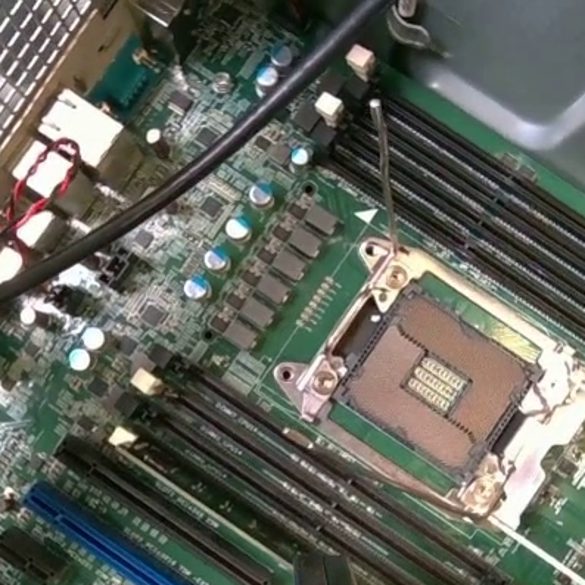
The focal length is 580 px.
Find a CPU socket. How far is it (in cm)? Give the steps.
Position in the image: (435, 383)
Endpoints: (339, 324), (543, 459)
Apparent size = √((543 - 339)² + (459 - 324)²) = 245 px
Real size ≈ 8.6 cm
Depth = focal length · real size / apparent size = 580 · 8.6 / 245 = 20.4 cm
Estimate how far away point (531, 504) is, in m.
0.200
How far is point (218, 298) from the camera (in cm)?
21.6
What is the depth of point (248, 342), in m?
0.209
